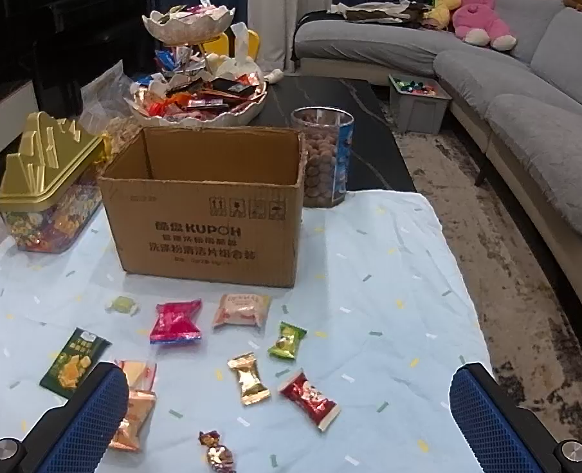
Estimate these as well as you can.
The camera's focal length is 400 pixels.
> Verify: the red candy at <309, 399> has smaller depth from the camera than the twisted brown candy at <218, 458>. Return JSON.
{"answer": false}
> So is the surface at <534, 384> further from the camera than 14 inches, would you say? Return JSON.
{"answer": true}
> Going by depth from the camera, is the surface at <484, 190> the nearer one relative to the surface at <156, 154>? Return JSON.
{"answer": false}
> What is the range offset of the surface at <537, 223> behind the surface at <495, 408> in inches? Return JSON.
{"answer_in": 38.1}
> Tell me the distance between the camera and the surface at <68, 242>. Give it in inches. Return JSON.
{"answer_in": 21.6}
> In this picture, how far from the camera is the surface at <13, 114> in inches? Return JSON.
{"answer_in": 55.3}
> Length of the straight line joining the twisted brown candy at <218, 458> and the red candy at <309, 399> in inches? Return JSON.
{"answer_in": 4.1}
